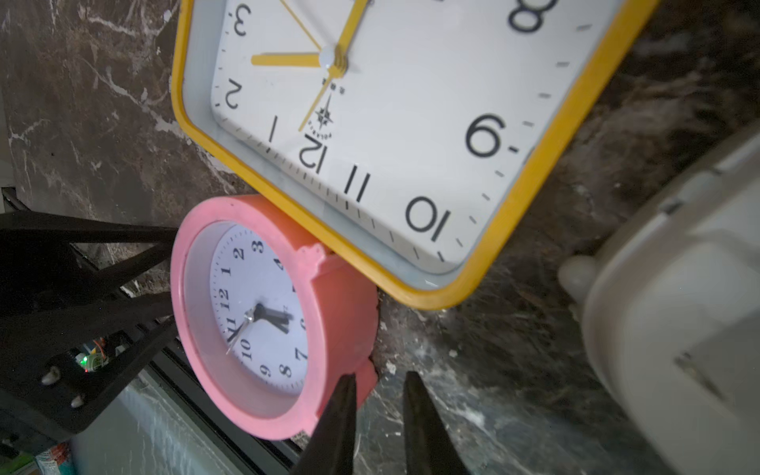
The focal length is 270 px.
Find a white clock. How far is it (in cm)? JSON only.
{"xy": [397, 116], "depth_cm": 8.4}
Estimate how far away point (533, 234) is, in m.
0.09
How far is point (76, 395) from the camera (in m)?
0.13
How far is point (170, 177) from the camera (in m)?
0.20
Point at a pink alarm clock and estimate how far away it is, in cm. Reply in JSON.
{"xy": [275, 309], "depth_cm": 12.5}
